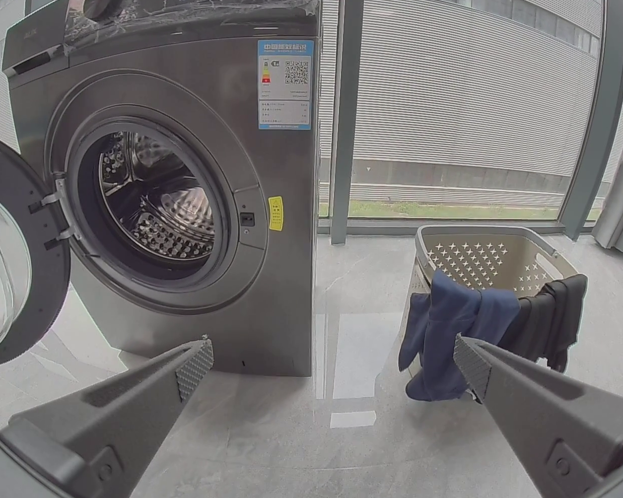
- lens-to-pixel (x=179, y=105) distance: 30 cm
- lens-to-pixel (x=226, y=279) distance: 47 cm
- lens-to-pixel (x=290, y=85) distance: 28 cm
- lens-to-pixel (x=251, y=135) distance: 32 cm
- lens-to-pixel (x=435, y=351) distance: 46 cm
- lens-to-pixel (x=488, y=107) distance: 95 cm
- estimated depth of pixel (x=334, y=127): 93 cm
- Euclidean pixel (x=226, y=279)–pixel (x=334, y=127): 73 cm
